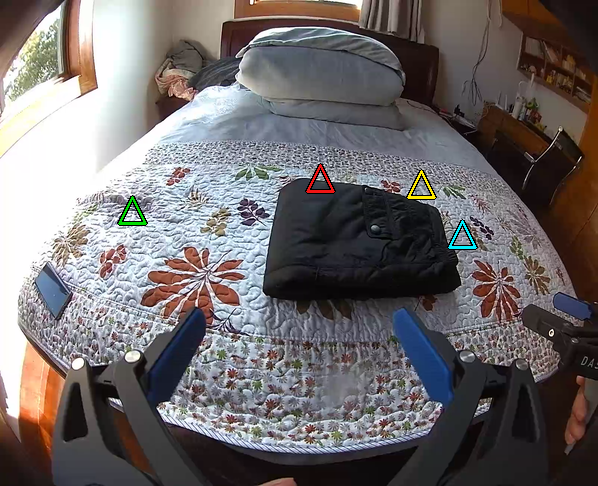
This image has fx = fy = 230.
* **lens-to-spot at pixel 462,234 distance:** 46.5 cm
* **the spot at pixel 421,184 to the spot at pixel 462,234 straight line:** 21.9 cm
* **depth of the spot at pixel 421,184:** 61.3 cm
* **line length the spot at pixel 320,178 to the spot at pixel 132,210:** 50.5 cm
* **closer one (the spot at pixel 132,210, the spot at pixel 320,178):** the spot at pixel 132,210
